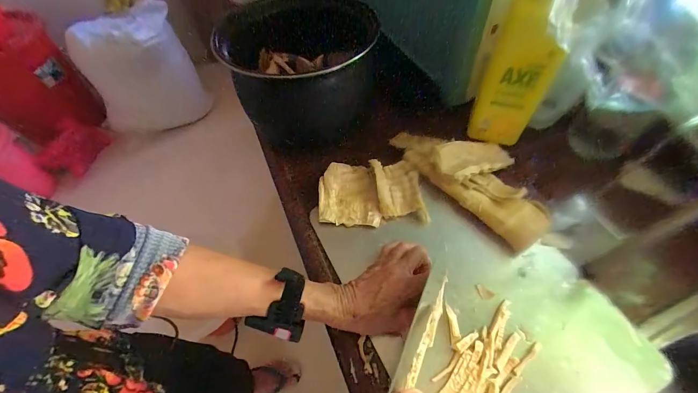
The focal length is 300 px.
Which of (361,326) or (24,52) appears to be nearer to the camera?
(361,326)

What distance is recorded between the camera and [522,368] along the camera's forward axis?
0.33 m

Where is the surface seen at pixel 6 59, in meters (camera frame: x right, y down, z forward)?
(-1.494, -0.596, 1.314)

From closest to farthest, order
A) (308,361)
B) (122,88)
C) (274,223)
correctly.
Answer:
(308,361)
(122,88)
(274,223)

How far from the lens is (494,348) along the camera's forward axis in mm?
345

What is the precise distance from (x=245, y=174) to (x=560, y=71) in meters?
1.78

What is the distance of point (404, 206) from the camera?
45.0 cm

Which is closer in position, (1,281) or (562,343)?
(1,281)

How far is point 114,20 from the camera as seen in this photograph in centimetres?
122.6

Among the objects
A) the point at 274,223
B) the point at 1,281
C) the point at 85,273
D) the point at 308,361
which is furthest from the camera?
the point at 274,223

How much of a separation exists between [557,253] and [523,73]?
0.27m

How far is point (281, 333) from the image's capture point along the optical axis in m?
0.36

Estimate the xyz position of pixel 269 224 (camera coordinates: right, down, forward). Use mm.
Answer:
(-552, 195, 2084)

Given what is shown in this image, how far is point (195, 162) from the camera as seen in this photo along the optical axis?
186.9 centimetres

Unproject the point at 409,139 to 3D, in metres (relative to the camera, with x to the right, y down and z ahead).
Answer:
(0.106, -0.099, 0.529)

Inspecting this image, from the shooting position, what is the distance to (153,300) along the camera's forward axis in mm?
260

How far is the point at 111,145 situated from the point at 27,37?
52.7 centimetres

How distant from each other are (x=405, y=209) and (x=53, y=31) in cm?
177.2

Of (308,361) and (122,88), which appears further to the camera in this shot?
(122,88)

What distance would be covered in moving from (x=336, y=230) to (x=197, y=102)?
135.2 cm

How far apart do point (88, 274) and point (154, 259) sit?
0.05m

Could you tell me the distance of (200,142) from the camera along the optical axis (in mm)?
1800

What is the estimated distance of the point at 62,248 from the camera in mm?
209
